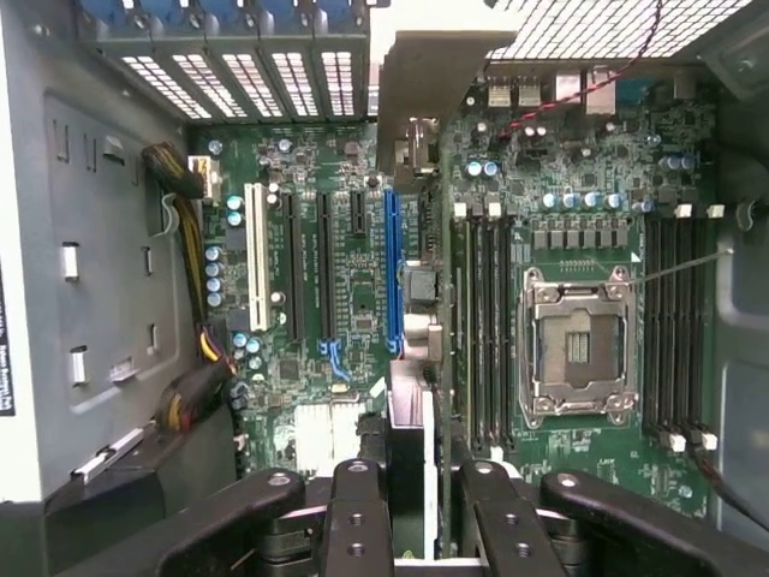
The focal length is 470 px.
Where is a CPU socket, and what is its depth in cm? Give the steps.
Position in the image: (574, 325)
Edge pixels: (575, 283), (578, 414)
Size in the image = √((578 - 575)² + (414 - 283)²) = 131 px
Real size ≈ 8.3 cm
Distance from the camera = focal length × real size / size in the image = 470 × 8.3 / 131 = 29.8 cm
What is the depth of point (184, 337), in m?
0.271
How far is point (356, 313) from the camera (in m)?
0.293
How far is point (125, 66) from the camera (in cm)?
19.6
